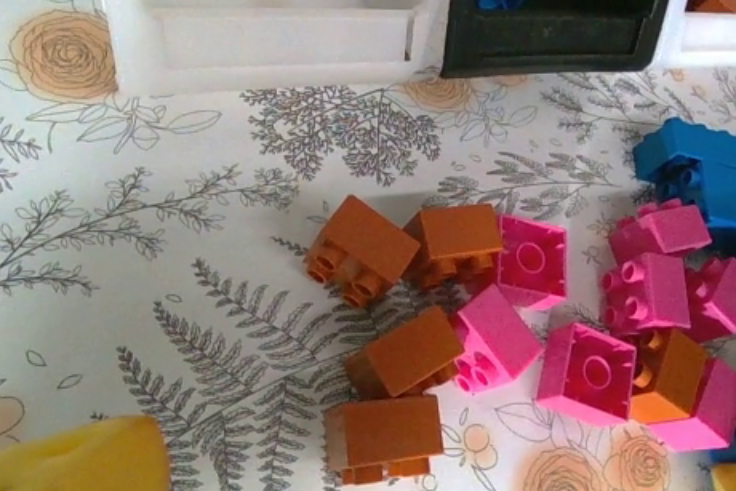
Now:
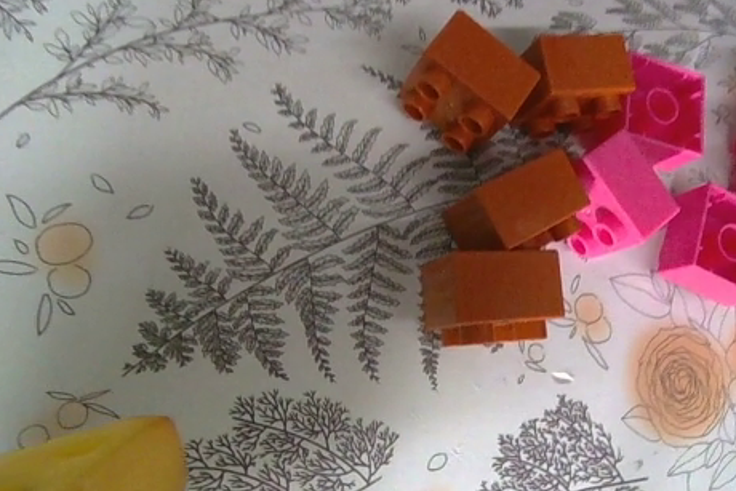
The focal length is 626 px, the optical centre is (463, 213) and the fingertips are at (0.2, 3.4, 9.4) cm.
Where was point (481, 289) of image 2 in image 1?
[371, 434]
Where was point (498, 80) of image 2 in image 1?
[383, 252]
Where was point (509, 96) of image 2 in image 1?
[393, 264]
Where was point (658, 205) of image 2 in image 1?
[525, 347]
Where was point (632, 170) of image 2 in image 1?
[502, 318]
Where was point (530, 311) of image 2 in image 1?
[414, 450]
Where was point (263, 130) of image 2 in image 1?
[183, 299]
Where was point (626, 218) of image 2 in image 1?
[496, 361]
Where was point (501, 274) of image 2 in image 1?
[388, 419]
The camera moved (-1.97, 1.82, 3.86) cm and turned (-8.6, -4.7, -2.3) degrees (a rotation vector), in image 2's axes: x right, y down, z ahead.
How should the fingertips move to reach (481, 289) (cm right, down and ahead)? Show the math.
Match in image 1: (371, 434)
Lens distortion: small
Without the rotation = (371, 434) rotated by (8.6, 4.7, 2.3) degrees = (419, 329)
Disparity in x = 419 - 481 = -62 px
Pixels from centre = 419 - 463 = -44 px
Depth = (focal length · move right - pixels from centre · move ahead) / disparity = (626 · (-1.97) - (-44) · 3.86) / (-62) = (-1233.22 - (-169.84)) / (-62) = -1063.38 / (-62) = 17.2 cm
Right of the camera = (x - centre x) · depth / focal length = (481 - 463) · 17.2 / 626 = 0.5 cm
Down from the camera = (y - centre y) · depth / focal length = (289 - 213) · 17.2 / 626 = 2.1 cm
Offset = (right, down, depth) - fingertips = (0.5, 2.1, 17.2) - (0.2, 3.4, 9.4) = (0.3, -1.3, 7.8) cm
Between the fingers? no
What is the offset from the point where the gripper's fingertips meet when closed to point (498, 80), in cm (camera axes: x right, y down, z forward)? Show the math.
Match in image 1: (383, 252)
Lens distortion: small
Without the rotation = (383, 252) rotated by (8.6, 4.7, 2.3) degrees = (435, 156)
Disparity in y = 156 - 80 = 76 px
Pixels from centre = 156 - 213 = -57 px
Depth = (focal length · move down - pixels from centre · move ahead) / disparity = (626 · 1.82 - (-57) · 3.86) / 76 = (1139.32 - (-220.02)) / 76 = 1359.34 / 76 = 17.9 cm
Right of the camera = (x - centre x) · depth / focal length = (498 - 463) · 17.9 / 626 = 1.0 cm
Down from the camera = (y - centre y) · depth / focal length = (80 - 213) · 17.9 / 626 = -3.8 cm
Offset = (right, down, depth) - fingertips = (1.0, -3.8, 17.9) - (0.2, 3.4, 9.4) = (0.8, -7.2, 8.5) cm
Between the fingers? no
